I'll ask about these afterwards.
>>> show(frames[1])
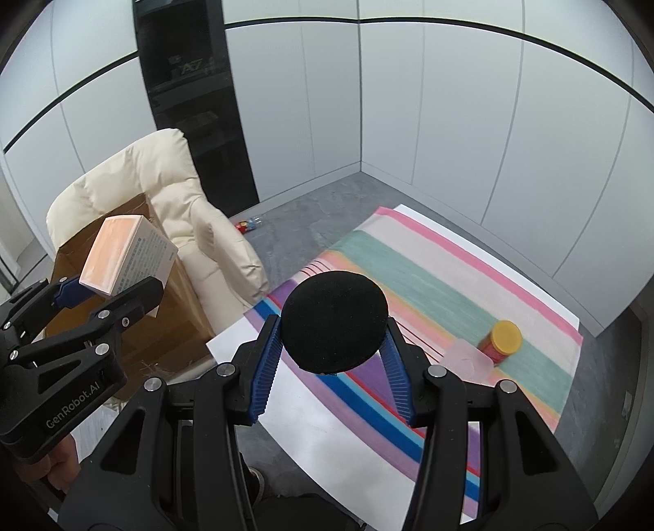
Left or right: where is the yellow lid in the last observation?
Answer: right
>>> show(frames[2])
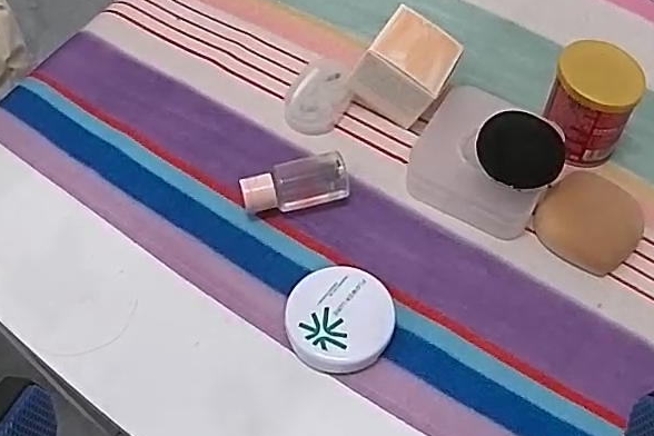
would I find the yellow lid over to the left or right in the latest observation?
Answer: right
